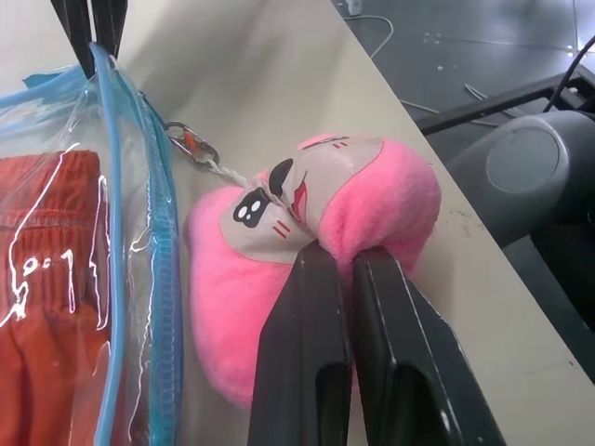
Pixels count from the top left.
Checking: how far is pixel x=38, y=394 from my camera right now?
about 10.1 cm

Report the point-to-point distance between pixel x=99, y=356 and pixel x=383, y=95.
about 17.1 cm

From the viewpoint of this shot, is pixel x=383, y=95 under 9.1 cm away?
no

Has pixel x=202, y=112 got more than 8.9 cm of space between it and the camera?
yes

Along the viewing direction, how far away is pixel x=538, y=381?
about 11.4 cm

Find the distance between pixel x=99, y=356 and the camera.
about 10.4 cm

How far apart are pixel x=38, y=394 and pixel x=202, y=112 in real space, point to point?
about 14.6 cm

